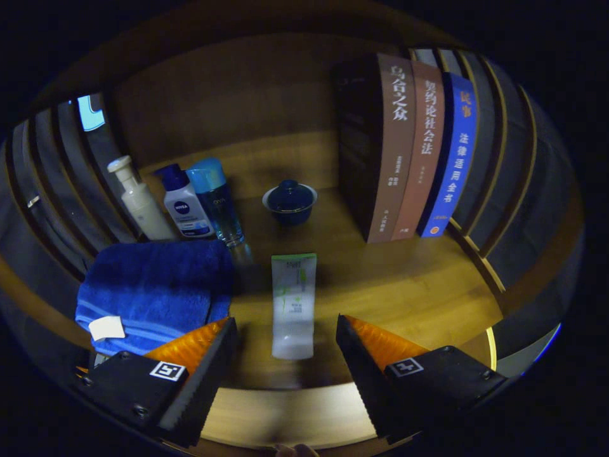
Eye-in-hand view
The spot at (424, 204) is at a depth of 9.1 in.
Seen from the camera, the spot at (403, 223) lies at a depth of 10.0 in.
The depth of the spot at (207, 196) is 8.3 in.
